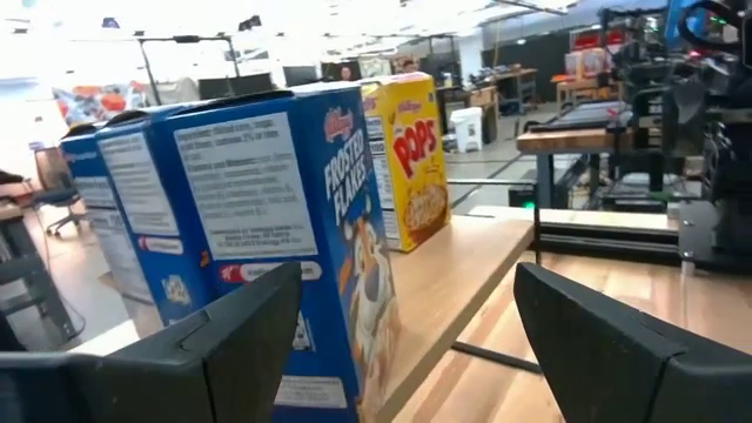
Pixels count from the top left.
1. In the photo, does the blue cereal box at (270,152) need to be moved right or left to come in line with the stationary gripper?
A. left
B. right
B.
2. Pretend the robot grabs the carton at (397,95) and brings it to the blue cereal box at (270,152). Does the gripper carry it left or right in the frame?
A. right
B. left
B.
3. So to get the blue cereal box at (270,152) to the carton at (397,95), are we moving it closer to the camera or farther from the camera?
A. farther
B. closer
A.
